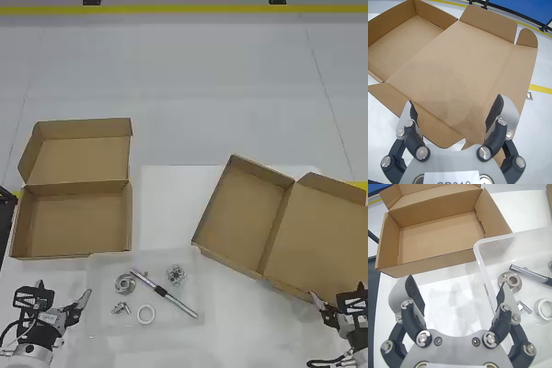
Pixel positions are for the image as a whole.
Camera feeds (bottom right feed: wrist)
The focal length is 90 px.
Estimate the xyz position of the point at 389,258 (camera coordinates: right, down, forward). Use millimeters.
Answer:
(-200, -51, 238)

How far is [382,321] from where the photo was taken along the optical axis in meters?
0.213

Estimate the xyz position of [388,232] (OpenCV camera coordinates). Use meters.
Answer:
(-0.217, -0.132, 0.251)

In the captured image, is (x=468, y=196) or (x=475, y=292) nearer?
(x=475, y=292)

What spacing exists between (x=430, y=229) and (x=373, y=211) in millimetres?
1925

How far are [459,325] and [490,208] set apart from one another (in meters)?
0.316

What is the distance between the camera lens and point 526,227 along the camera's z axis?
11.64 inches

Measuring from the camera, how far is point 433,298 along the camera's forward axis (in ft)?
0.750

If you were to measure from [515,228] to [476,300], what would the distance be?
26.2 centimetres

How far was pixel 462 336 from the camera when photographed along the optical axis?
0.197 metres

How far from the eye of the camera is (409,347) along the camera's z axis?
7.66 inches

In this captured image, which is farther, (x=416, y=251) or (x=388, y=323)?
(x=416, y=251)

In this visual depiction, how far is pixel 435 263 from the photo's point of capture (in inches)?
8.73

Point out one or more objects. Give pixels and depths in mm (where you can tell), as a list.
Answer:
- open cardboard box (439, 240): 292 mm
- plain ring (546, 309)
- clear plastic tray (482, 242)
- flanged collar (510, 282)
- small bracket (524, 307): 212 mm
- long shaft (534, 275): 233 mm

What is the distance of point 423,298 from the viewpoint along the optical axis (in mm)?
230

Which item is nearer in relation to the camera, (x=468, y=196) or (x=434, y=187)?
(x=468, y=196)

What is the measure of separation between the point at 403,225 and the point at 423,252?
0.152m

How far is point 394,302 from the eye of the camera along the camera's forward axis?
0.261 feet
